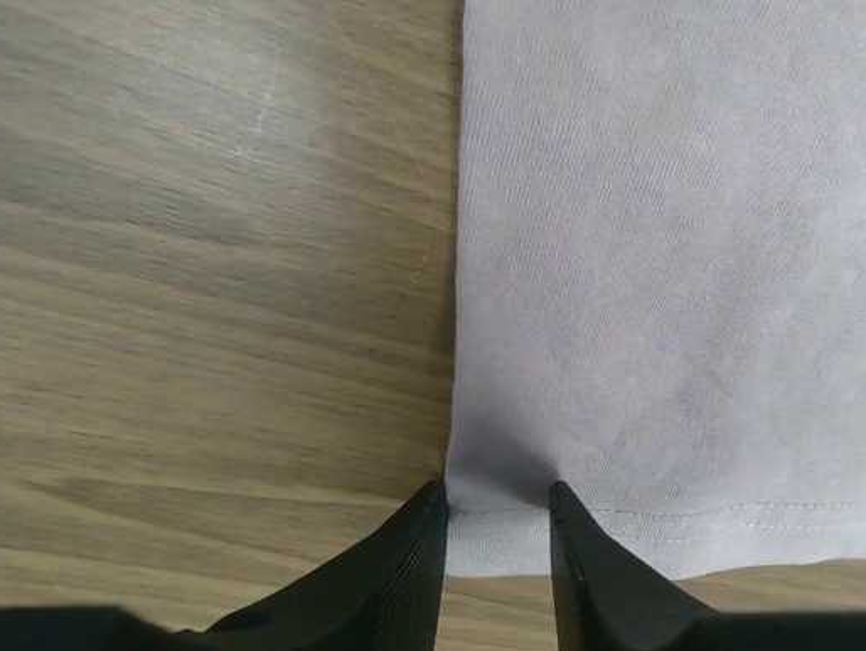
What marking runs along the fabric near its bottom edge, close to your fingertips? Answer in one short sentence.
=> Lines of stitching run along the hem.
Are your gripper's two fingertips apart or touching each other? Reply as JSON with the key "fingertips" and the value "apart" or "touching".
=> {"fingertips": "apart"}
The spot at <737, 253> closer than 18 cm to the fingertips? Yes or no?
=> yes
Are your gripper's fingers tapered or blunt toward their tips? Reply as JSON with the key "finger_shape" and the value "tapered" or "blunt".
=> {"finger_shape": "tapered"}
